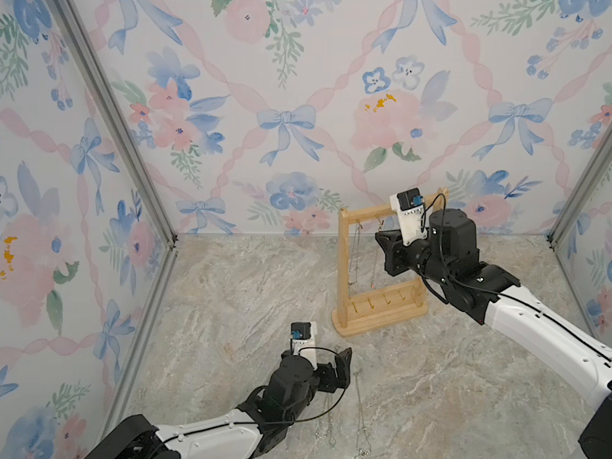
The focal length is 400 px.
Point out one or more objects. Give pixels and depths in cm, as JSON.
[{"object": "silver necklace with bar pendant", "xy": [359, 224], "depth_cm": 77.9}]
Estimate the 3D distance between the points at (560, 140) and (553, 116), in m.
0.077
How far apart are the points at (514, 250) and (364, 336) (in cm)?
54.2
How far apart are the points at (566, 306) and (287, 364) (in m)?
0.806
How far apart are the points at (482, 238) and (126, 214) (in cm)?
101.1
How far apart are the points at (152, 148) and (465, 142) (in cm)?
80.1
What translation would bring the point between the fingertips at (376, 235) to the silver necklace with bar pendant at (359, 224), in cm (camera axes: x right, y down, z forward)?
-3.6, -1.9, -2.0
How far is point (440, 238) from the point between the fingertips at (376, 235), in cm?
20.6
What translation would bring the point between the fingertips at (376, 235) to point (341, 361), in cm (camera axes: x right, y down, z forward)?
-7.0, 24.4, -2.9
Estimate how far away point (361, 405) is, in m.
0.907
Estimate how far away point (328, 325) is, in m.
1.038
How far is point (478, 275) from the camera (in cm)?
60.6
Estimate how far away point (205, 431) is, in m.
0.539
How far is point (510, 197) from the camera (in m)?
1.163
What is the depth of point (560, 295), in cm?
110.0
